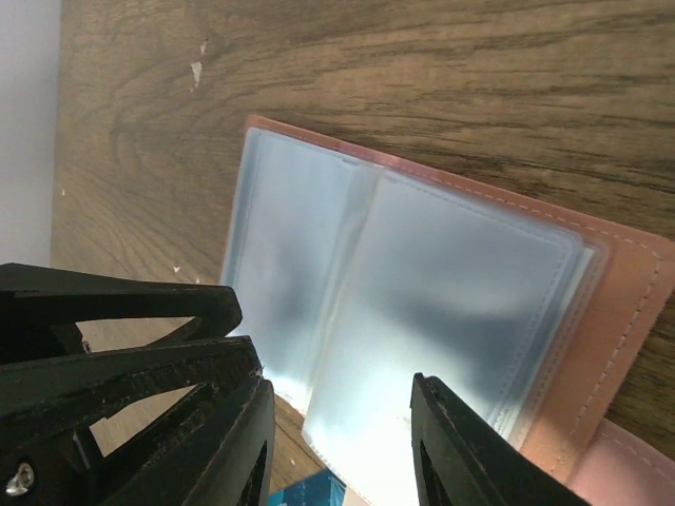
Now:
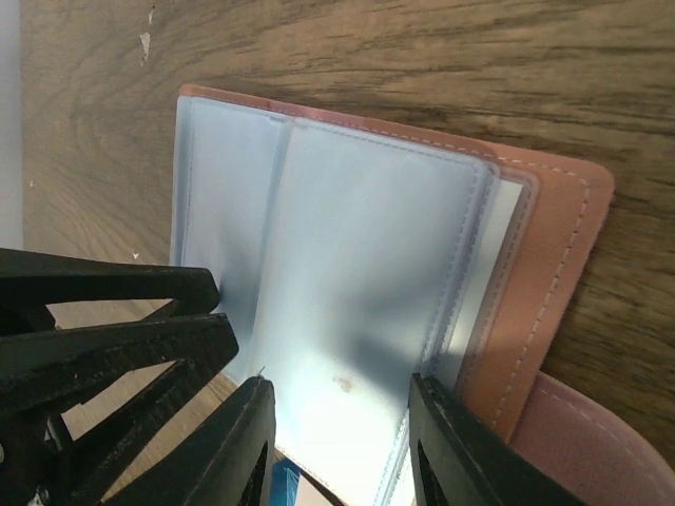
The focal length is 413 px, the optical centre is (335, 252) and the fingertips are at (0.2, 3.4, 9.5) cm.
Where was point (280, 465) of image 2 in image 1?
[322, 475]
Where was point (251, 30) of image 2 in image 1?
[309, 70]
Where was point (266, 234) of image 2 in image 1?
[330, 268]
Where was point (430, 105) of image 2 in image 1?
[488, 156]
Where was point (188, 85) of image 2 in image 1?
[254, 117]
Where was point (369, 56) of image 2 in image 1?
[428, 106]
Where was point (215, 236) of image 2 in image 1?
[272, 262]
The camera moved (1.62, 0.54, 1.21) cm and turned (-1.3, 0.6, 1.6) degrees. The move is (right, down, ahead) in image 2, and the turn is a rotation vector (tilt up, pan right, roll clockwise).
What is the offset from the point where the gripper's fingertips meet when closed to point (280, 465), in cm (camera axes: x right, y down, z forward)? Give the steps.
In image 1: (322, 475)
Lens distortion: small
Corrected for the turn = (322, 475) rotated by (1.3, -0.6, -1.6) degrees = (324, 463)
Shift in x = 324 - 280 = 44 px
Pixels from centre = 324 - 335 = -11 px
Depth = (focal length * move right - pixels from centre * move ahead) / shift = (413 * 1.62 - (-11) * 1.21) / 44 = (669.06 - (-13.31)) / 44 = 682.37 / 44 = 15.5 cm
Right of the camera = (x - centre x) * depth / focal length = (280 - 335) * 15.5 / 413 = -2.1 cm
Down from the camera = (y - centre y) * depth / focal length = (465 - 252) * 15.5 / 413 = 8.0 cm
Offset = (right, down, depth) - fingertips = (-2.1, 8.0, 15.5) - (0.2, 3.4, 9.5) = (-2.3, 4.6, 6.0) cm
If I closed now, would that point be between the fingertips? no
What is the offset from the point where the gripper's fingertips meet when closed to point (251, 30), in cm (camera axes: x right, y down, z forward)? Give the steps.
In image 1: (309, 70)
Lens distortion: small
Corrected for the turn = (309, 70) rotated by (1.3, -0.6, -1.6) degrees = (299, 59)
Shift in x = 299 - 251 = 48 px
Pixels from centre = 299 - 335 = -36 px
Depth = (focal length * move right - pixels from centre * move ahead) / shift = (413 * 1.62 - (-36) * 1.21) / 48 = (669.06 - (-43.56)) / 48 = 712.62 / 48 = 14.8 cm
Right of the camera = (x - centre x) * depth / focal length = (251 - 335) * 14.8 / 413 = -3.0 cm
Down from the camera = (y - centre y) * depth / focal length = (30 - 252) * 14.8 / 413 = -8.0 cm
Offset = (right, down, depth) - fingertips = (-3.0, -8.0, 14.8) - (0.2, 3.4, 9.5) = (-3.2, -11.4, 5.3) cm
If I closed now, would that point be between the fingertips? no
